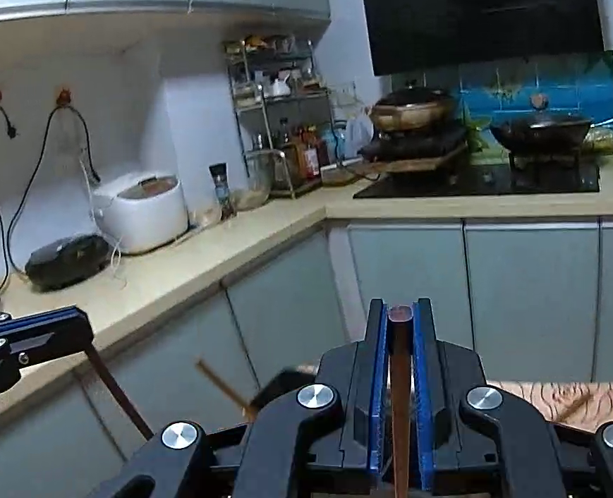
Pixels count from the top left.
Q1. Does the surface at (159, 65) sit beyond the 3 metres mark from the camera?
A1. No

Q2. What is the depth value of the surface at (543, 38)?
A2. 1.14 metres

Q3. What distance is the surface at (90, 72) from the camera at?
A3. 1.33 metres

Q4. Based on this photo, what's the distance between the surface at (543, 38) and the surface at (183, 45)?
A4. 1.22 metres

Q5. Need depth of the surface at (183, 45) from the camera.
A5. 1.34 metres

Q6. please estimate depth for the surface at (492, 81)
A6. 1.40 metres

